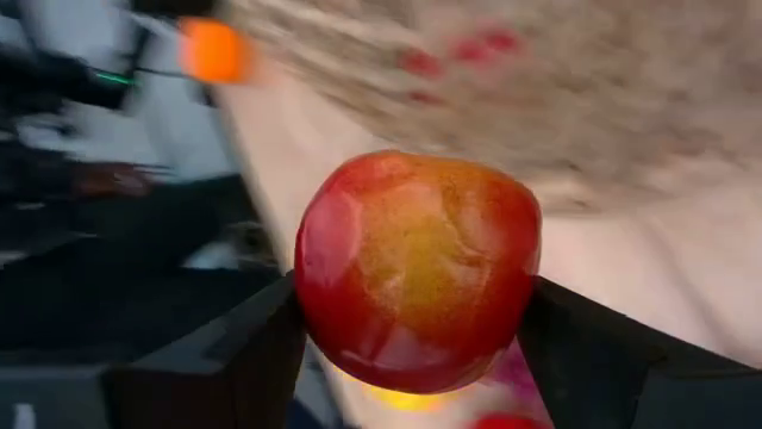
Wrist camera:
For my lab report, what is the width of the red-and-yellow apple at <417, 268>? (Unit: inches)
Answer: 2.1 inches.
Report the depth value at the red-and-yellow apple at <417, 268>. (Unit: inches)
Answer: 3.1 inches.
